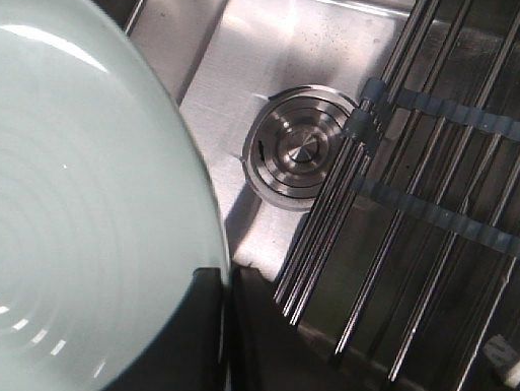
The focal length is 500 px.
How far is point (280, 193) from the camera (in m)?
0.510
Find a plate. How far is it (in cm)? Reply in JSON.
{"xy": [63, 220], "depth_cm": 15.6}
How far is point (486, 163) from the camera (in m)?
0.357
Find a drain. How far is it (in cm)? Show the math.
Position in the image: (293, 141)
Edge pixels: (264, 199), (321, 86)
Size in pixels = sqrt((321 - 264)^2 + (199 - 86)^2) = 127 px
Real size ≈ 13.1 cm
Distance from the camera = focal length * real size / size in pixels = 500 * 13.1 / 127 = 51.6 cm
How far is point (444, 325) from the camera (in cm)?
38.1
